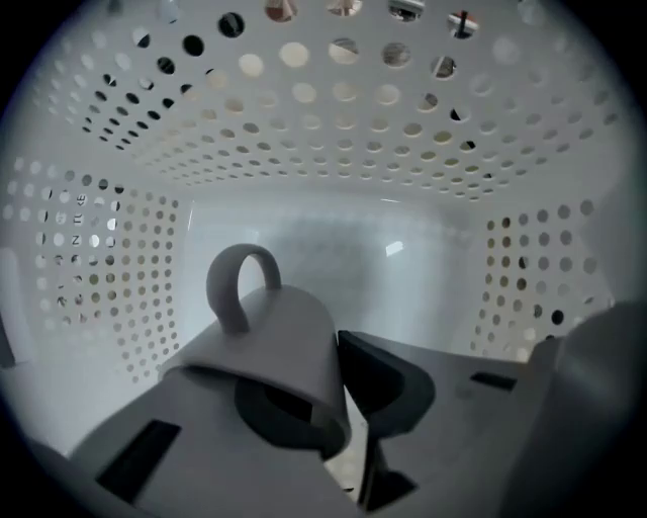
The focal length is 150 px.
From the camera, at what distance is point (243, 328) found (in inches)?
2.66

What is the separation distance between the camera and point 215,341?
0.204ft

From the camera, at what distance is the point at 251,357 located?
0.06 meters

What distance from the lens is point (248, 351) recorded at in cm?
6.0

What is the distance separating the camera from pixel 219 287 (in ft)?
0.20

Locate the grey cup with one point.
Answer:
(272, 333)

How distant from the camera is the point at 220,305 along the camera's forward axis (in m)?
0.06
